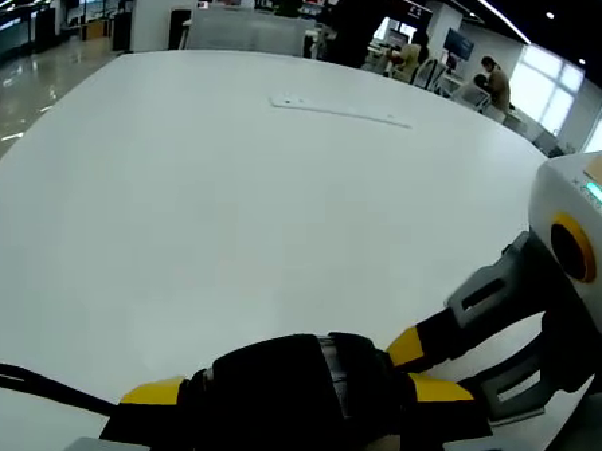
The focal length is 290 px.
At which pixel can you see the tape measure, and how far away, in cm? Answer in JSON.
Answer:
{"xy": [300, 416], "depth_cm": 6.9}

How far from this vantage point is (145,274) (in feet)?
0.597

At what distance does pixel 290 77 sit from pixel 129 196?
1.872 ft

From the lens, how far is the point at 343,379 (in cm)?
8.1

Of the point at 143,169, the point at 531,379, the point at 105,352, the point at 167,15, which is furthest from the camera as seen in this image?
the point at 167,15

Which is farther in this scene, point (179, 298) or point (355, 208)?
point (355, 208)

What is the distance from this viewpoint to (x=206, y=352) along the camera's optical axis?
0.502ft

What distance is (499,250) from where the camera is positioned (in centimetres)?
30.5

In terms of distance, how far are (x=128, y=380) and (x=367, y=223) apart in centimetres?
24.4

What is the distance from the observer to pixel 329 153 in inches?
14.66

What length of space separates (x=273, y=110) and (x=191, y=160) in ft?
0.687

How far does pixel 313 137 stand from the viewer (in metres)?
0.400

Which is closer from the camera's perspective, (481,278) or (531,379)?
(481,278)

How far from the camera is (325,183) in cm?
31.5

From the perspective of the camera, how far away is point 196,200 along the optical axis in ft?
0.820

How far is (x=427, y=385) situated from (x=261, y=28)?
1.231m

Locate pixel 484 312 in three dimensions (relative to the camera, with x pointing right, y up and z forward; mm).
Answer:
(99, -46, 125)

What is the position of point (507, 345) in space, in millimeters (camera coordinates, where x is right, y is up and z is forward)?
(192, -109, 196)
